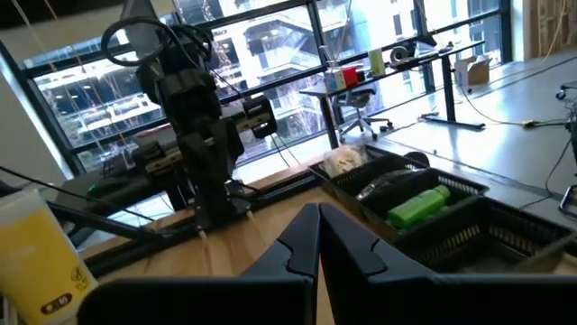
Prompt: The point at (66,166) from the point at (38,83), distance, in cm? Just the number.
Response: 85.7

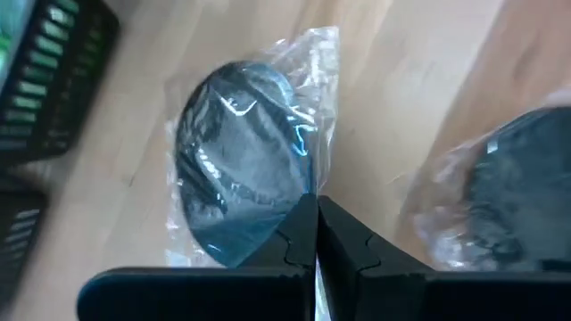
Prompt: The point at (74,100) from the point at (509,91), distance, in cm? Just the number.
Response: 21.3

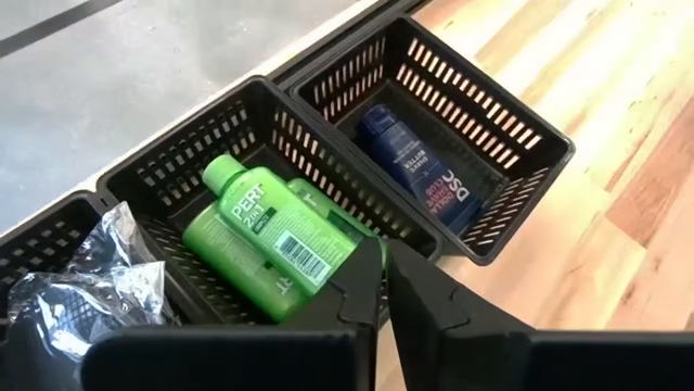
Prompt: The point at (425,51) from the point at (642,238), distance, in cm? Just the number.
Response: 22.0

